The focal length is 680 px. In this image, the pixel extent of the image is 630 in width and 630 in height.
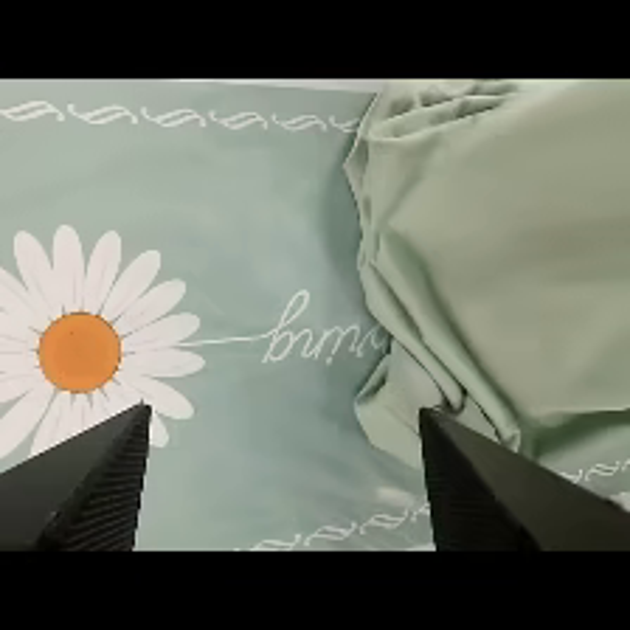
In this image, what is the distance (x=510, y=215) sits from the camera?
0.415m

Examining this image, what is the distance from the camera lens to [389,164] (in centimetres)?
38.3

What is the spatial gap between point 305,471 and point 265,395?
0.156 feet

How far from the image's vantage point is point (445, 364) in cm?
40.0

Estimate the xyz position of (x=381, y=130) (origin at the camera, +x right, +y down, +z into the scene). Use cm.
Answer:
(4.9, -11.0, 38.1)

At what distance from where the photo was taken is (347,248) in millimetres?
374

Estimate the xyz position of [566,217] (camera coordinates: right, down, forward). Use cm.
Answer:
(17.5, -6.9, 43.2)

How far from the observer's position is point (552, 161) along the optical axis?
42.5 centimetres

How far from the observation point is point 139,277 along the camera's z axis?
32.8cm

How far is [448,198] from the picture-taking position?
39.9cm

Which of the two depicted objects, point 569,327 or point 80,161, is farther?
point 569,327

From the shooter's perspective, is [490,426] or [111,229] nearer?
[111,229]

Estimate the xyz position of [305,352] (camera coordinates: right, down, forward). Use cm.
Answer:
(0.6, 1.5, 36.5)

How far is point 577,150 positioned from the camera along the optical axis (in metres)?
0.432

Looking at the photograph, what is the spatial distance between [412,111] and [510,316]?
0.139m

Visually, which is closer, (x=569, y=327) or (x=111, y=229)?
(x=111, y=229)

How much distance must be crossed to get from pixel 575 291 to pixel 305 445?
0.694 ft

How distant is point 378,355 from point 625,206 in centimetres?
20.8

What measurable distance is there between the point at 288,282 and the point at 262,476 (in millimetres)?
103

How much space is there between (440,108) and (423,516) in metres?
0.239

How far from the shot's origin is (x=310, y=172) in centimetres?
36.4
